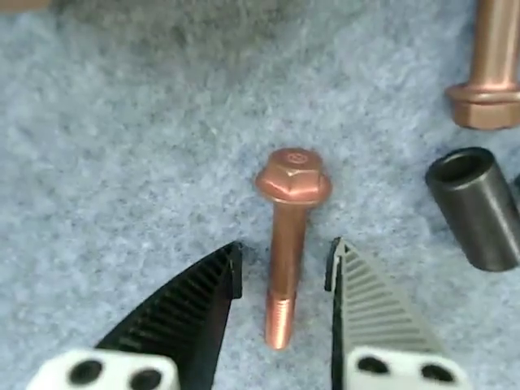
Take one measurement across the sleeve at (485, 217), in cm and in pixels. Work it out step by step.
Actual span: about 3.8 cm
Opposite edges: (450, 152), (513, 267)
Apparent span = sqrt((513 - 450)^2 + (267 - 152)^2) = 131 px
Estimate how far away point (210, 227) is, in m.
0.12
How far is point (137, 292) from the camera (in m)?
0.13
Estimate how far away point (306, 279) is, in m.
0.13
